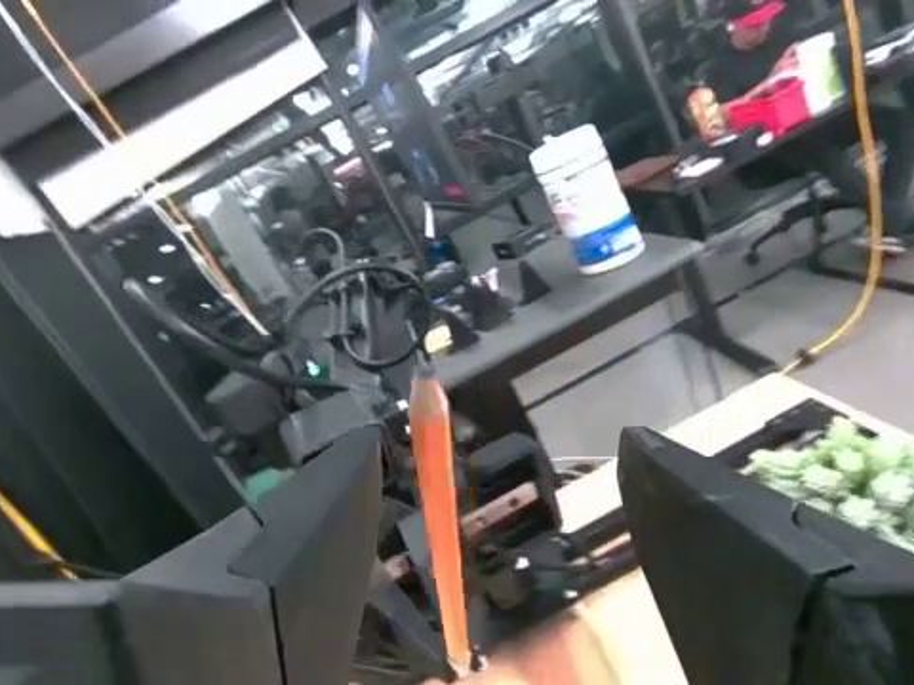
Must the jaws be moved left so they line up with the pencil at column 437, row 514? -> Yes.
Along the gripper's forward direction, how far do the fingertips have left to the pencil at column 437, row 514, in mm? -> About 20mm.
